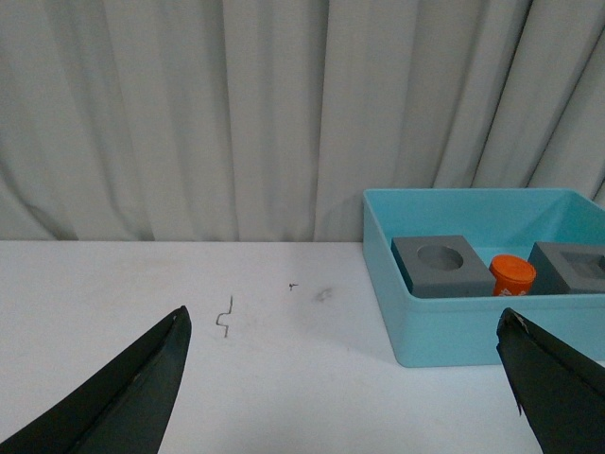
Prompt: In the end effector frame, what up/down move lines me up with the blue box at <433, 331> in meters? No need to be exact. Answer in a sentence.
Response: Moving 0.19 m down aligns it.

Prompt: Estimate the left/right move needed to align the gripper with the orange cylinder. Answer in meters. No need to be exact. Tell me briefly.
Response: From here, 0.22 m to the right.

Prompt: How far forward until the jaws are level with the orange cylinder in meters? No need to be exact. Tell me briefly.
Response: 0.25 m.

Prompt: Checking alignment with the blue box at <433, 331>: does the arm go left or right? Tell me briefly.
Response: From what I can see, right.

